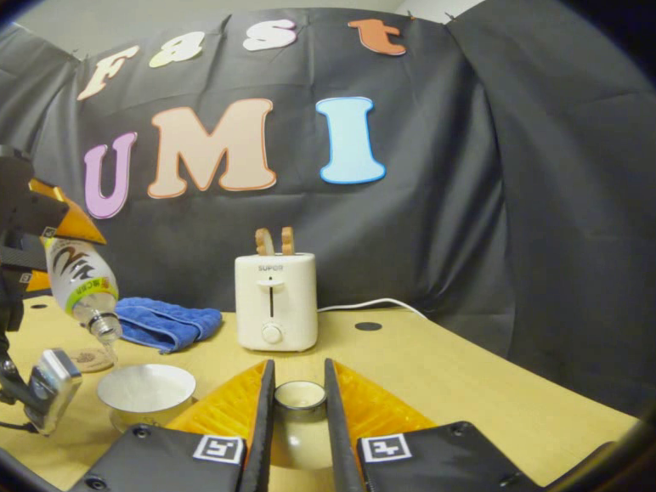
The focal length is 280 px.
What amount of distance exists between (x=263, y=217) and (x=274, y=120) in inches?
12.78

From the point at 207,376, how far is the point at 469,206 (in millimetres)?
689

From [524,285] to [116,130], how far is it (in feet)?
4.276

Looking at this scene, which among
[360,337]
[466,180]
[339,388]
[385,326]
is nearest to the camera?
[339,388]

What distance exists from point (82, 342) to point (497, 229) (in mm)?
961

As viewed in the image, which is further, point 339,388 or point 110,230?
point 110,230

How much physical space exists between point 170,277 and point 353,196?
1.876 ft

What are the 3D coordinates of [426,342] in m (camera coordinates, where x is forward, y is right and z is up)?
(0.434, 0.178, -0.189)

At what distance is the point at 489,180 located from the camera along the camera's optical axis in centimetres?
61.6

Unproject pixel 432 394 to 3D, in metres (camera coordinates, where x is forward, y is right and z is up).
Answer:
(0.250, 0.122, -0.187)

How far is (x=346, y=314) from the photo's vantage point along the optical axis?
669mm

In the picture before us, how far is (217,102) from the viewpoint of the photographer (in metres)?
0.673

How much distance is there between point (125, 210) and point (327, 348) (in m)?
0.720

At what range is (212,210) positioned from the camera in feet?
2.250

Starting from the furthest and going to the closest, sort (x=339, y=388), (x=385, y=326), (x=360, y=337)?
1. (x=385, y=326)
2. (x=360, y=337)
3. (x=339, y=388)

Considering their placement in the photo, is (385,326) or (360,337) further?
(385,326)

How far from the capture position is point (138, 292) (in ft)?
2.193

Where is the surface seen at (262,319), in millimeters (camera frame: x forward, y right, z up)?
(405, -102, -130)

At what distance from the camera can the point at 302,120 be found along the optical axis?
0.704 m

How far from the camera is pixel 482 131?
61.9 centimetres

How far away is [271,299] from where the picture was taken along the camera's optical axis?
40.4 centimetres

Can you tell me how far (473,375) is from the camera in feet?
0.916

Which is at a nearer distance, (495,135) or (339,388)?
(339,388)
